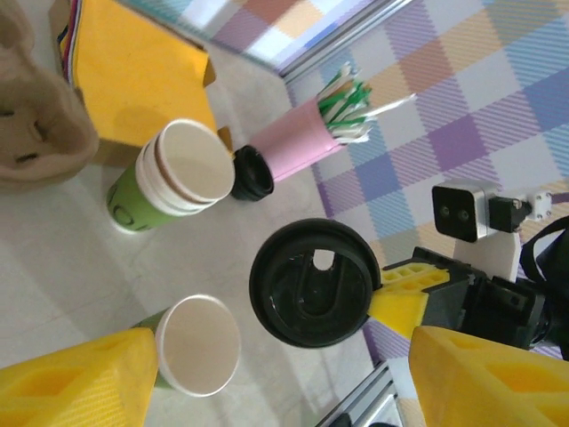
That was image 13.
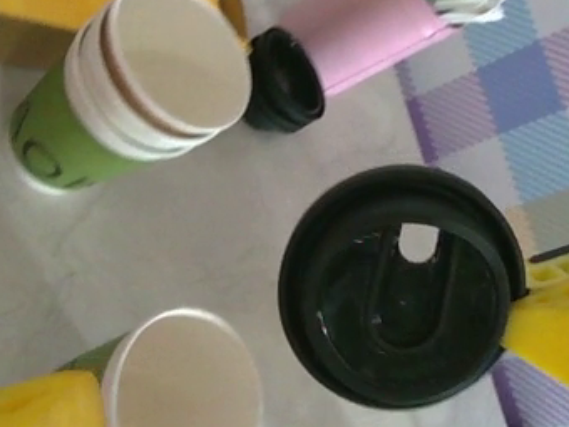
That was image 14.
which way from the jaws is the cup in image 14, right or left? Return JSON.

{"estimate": "left"}

